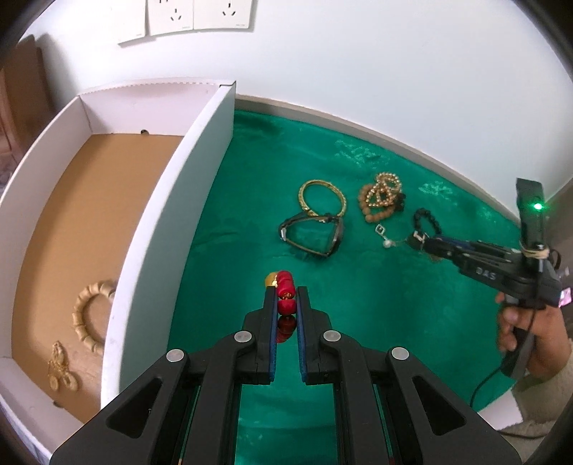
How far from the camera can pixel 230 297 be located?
217mm

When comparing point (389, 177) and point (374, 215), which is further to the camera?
point (389, 177)

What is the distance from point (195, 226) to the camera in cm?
23.3

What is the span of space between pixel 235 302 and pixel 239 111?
29.0 centimetres

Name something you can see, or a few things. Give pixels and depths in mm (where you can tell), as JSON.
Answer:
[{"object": "red bead bracelet", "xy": [285, 286]}, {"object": "white box", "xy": [172, 229], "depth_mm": 167}, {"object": "pale segmented bracelet", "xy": [86, 315]}, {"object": "green cloth", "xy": [394, 304], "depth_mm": 248}]

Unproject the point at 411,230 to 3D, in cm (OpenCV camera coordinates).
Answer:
(19.7, -1.0, 30.5)

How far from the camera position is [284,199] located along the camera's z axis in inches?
11.05

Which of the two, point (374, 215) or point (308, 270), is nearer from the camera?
point (308, 270)

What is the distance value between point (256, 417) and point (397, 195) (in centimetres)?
34.8

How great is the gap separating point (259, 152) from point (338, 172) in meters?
0.12

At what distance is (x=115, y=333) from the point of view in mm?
99

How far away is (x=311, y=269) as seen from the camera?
0.25 metres

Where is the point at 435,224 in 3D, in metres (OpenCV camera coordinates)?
(0.263, -0.023, 0.322)

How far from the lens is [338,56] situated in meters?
0.23

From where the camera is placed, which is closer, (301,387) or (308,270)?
(301,387)

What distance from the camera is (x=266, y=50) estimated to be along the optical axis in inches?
9.08

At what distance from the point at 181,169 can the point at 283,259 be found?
14.4 centimetres

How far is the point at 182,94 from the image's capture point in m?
0.23
